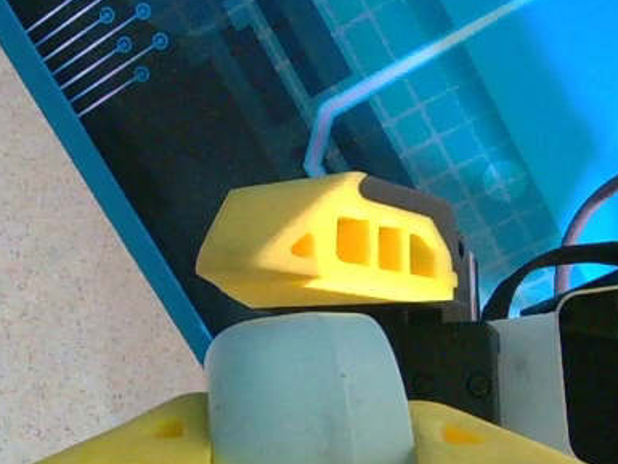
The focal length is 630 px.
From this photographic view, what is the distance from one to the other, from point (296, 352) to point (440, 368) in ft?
0.33

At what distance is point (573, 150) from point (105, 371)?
497mm

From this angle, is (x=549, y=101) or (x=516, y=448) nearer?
(x=516, y=448)

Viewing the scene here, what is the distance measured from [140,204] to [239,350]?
26.70 inches

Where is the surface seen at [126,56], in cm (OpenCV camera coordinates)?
(-20.3, -19.5, 68.4)

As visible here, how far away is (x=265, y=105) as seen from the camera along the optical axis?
0.67 m

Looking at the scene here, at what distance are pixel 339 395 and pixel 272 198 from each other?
6.5 centimetres

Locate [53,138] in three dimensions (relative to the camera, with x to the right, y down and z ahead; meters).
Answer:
(-0.267, -0.098, 0.646)

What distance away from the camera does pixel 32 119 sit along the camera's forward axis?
0.63 metres

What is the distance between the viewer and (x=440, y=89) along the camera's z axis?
0.63 meters

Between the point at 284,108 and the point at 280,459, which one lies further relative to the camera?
the point at 284,108

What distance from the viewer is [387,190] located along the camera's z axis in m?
0.14

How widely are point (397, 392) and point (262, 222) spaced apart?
55 millimetres

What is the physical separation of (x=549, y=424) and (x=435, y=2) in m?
0.53

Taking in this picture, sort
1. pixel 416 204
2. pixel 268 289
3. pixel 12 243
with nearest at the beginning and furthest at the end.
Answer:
pixel 268 289
pixel 416 204
pixel 12 243

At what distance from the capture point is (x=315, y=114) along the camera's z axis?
66.3cm

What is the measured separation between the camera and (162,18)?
664 mm

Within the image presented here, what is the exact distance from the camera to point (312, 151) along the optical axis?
675 mm

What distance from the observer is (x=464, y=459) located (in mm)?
74

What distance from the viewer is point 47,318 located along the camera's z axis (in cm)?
52.8

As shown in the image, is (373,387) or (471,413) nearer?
(373,387)

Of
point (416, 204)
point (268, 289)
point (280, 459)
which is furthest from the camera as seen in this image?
point (416, 204)

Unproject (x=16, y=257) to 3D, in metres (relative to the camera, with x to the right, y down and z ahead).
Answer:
(-0.248, 0.021, 0.527)
